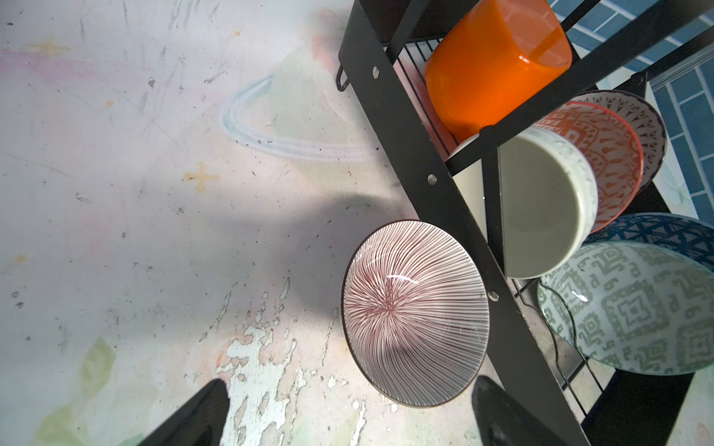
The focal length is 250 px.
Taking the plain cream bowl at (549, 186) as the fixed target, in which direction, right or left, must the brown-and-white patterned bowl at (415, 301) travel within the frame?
Right

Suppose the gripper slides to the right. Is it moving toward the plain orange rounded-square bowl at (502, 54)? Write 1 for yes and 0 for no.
1

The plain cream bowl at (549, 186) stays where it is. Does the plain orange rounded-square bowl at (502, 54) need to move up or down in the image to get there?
Down

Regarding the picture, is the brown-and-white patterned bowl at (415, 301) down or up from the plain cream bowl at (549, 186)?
Down

